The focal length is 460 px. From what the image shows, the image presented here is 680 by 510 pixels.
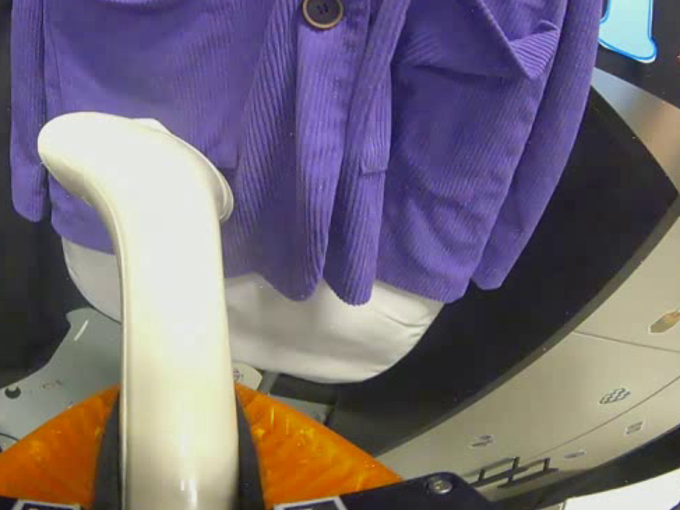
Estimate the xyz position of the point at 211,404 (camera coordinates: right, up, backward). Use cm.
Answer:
(-2.9, -4.4, -10.6)

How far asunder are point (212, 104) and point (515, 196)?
218mm

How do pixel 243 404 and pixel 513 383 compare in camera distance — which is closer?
pixel 243 404

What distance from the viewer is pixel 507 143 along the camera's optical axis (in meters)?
0.260

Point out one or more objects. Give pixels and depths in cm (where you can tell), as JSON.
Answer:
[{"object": "grey cabinet", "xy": [665, 331]}, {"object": "orange ridged disc", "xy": [302, 456], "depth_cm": 10.5}, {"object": "white mannequin torso", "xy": [309, 324], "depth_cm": 34.1}, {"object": "white garment steamer", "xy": [162, 305], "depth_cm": 11.2}]

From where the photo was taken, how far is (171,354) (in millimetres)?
107

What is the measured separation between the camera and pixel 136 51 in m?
0.222

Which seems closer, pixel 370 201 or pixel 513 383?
pixel 370 201

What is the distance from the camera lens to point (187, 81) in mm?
237

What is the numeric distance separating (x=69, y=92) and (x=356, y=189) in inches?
7.79

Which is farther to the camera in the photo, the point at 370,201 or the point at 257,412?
the point at 370,201

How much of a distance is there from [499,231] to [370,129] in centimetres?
15.1

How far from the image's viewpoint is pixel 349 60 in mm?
208

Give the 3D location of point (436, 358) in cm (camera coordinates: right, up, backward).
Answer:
(14.2, -16.3, -62.0)

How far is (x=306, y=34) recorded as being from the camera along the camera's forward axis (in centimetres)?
20.4

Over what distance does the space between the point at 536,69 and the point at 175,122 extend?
0.219 meters

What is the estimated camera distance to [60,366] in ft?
3.548

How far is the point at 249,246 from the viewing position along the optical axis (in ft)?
0.954
